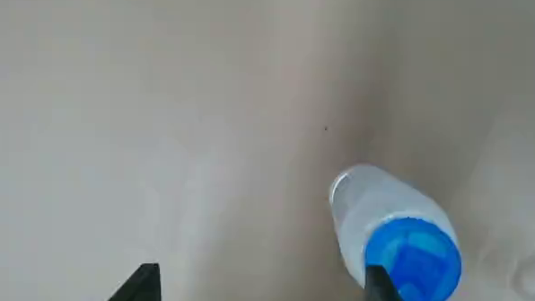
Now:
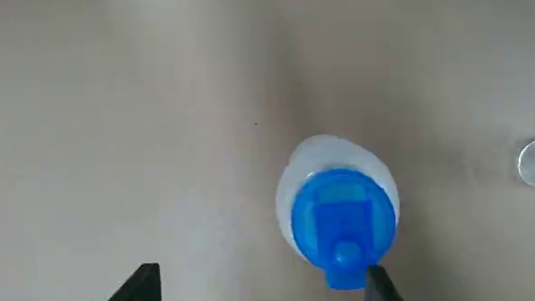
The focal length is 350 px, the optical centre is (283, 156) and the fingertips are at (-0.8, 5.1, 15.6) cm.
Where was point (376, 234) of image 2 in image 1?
[439, 288]
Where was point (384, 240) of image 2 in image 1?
[443, 294]
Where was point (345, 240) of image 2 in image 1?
[411, 282]
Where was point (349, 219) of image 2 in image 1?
[424, 267]
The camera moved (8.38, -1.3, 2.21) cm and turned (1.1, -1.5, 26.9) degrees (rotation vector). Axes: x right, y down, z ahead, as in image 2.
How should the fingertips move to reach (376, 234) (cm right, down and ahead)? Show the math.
Match in image 1: (439, 288)
Lens distortion: small
Without the rotation = (439, 288) rotated by (-1.1, 1.5, -26.9) degrees = (496, 208)
Disparity in x = 496 - 376 = 120 px
Pixels from centre = 496 - 283 = 213 px
Depth = (focal length * move right - pixels from centre * move ahead) / disparity = (350 * 8.38 - 213 * 2.21) / 120 = (2933 - 470.73) / 120 = 2462.27 / 120 = 20.5 cm
Right of the camera = (x - centre x) * depth / focal length = (376 - 283) * 20.5 / 350 = 5.4 cm
Down from the camera = (y - centre y) * depth / focal length = (234 - 156) * 20.5 / 350 = 4.6 cm
From the fingertips = (right, down, depth) - fingertips = (5.4, 4.6, 20.5) - (-0.8, 5.1, 15.6) = (6.2, -0.5, 4.9) cm
Would the fingertips close on that exact spot? no
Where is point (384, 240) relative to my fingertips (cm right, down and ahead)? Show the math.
Match in image 1: (443, 294)
Lens distortion: small
Without the rotation = (443, 294) rotated by (-1.1, 1.5, -26.9) degrees = (503, 212)
Disparity in x = 503 - 384 = 119 px
Pixels from centre = 503 - 283 = 220 px
Depth = (focal length * move right - pixels from centre * move ahead) / disparity = (350 * 8.38 - 220 * 2.21) / 119 = (2933 - 486.2) / 119 = 2446.8 / 119 = 20.6 cm
Right of the camera = (x - centre x) * depth / focal length = (384 - 283) * 20.6 / 350 = 5.9 cm
Down from the camera = (y - centre y) * depth / focal length = (240 - 156) * 20.6 / 350 = 4.9 cm
From the fingertips = (right, down, depth) - fingertips = (5.9, 4.9, 20.6) - (-0.8, 5.1, 15.6) = (6.7, -0.2, 5.0) cm
Would the fingertips close on that exact spot? no
